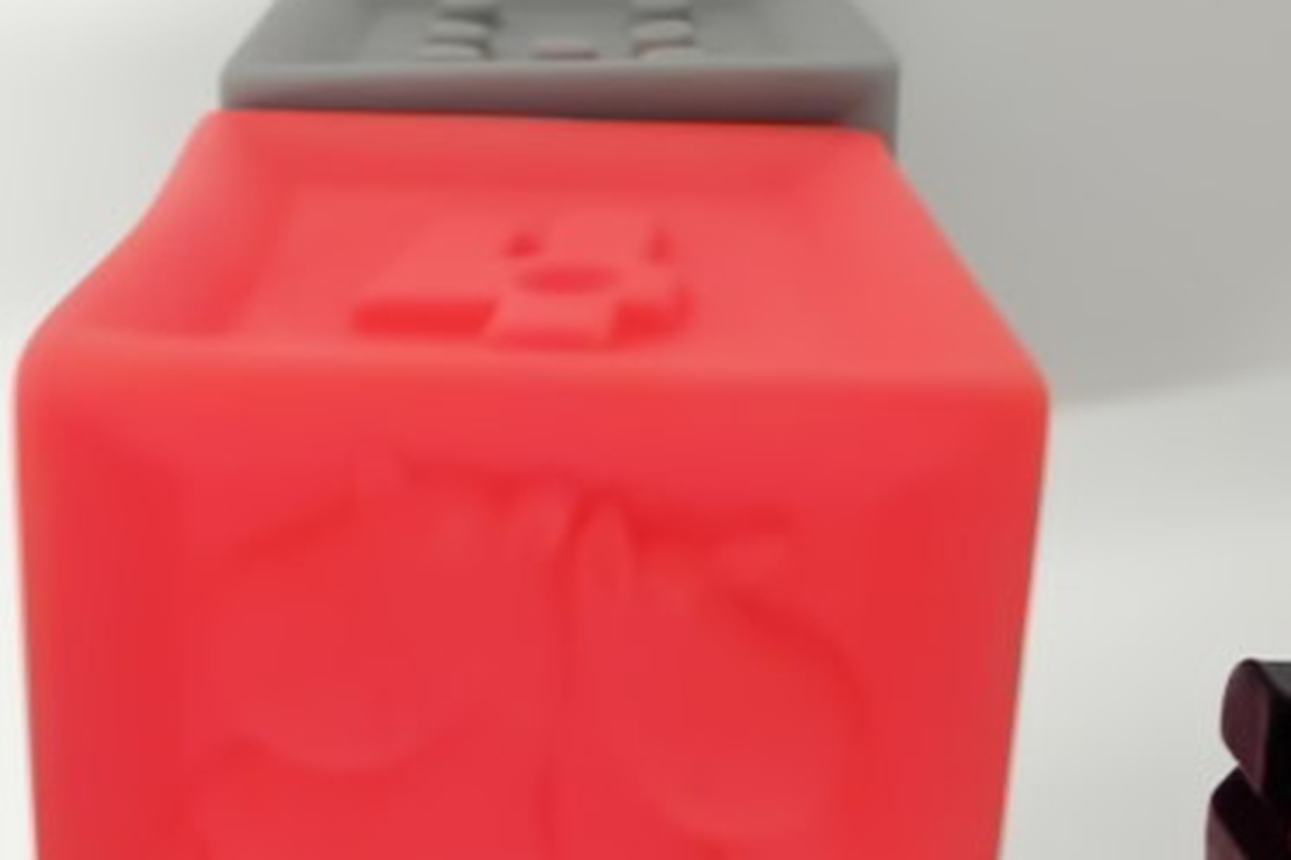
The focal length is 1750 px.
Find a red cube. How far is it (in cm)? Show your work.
Pixel: (532, 497)
Edges: (26, 587), (1025, 587)
Apparent size = 1025 − 26 = 999 px
Real size ≈ 5.3 cm
Depth = focal length × real size ÷ apparent size = 1750 × 5.3 ÷ 999 = 9.3 cm
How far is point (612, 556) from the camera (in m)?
0.093
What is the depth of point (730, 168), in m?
0.128
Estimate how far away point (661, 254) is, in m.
0.111
